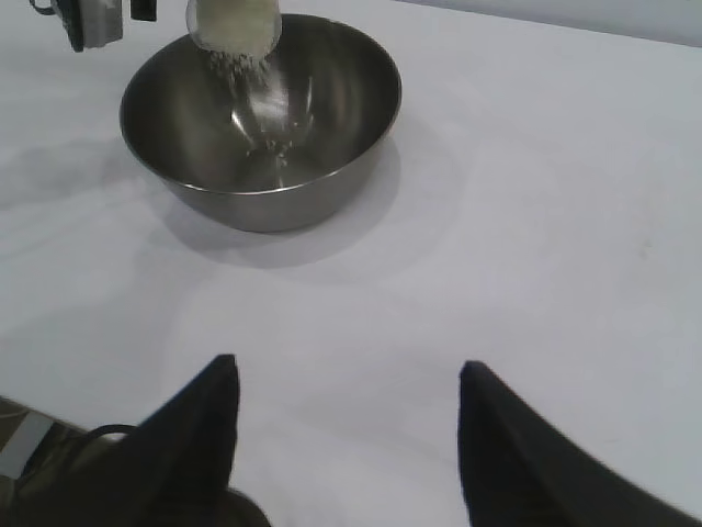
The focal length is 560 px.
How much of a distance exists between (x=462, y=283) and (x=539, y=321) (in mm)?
55

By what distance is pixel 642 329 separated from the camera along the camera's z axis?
0.358 metres

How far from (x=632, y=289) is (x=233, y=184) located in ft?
0.983

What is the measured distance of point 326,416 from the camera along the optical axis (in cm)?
32.9

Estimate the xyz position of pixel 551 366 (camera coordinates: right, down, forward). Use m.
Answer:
(0.120, 0.070, 0.345)

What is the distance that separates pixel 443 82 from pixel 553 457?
1.579 feet

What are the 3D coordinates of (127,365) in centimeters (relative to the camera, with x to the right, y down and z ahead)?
(-14.2, 7.1, 35.5)

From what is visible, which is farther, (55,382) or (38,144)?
(38,144)

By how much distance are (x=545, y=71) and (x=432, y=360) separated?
0.323m

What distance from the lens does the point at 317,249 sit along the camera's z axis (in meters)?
0.407

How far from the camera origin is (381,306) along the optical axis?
375 millimetres

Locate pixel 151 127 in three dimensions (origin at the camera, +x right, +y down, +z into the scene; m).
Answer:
(-0.146, -0.090, 0.409)

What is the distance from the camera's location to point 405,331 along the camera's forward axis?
363 mm

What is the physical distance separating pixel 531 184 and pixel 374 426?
0.751 ft

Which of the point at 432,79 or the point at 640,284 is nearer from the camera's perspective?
the point at 640,284

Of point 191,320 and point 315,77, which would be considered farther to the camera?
point 315,77

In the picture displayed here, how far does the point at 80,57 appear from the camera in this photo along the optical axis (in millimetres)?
567

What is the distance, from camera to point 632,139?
467 mm

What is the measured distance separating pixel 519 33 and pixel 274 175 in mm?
303

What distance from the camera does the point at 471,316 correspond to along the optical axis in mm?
368

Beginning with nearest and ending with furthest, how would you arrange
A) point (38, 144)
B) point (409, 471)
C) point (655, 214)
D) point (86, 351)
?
1. point (409, 471)
2. point (86, 351)
3. point (655, 214)
4. point (38, 144)

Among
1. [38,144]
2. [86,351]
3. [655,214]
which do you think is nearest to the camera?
[86,351]

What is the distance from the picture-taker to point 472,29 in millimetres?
578
